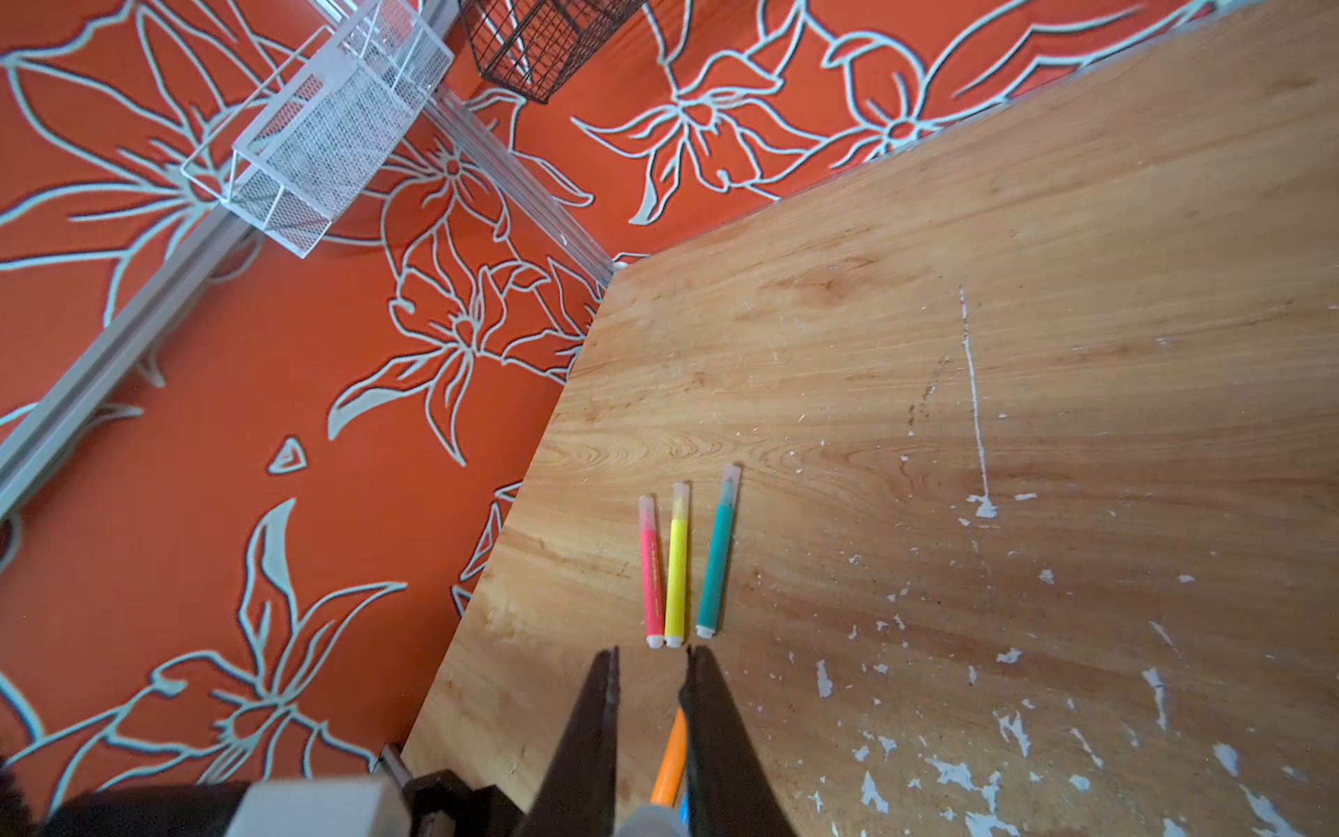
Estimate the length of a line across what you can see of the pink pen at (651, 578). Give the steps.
Real span ~ 13.5 cm
Edges: (646, 496), (657, 648)
Span in pixels = sqrt((657 - 646)**2 + (648 - 496)**2) = 152 px
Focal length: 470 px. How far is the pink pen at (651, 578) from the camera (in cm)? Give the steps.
Distance from the camera = focal length * real span / span in pixels = 470 * 13.5 / 152 = 41.7 cm
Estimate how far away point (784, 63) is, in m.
0.49
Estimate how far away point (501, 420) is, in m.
0.72
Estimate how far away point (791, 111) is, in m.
0.53
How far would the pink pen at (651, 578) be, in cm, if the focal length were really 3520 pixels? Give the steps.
Distance from the camera = focal length * real span / span in pixels = 3520 * 13.5 / 152 = 312.6 cm
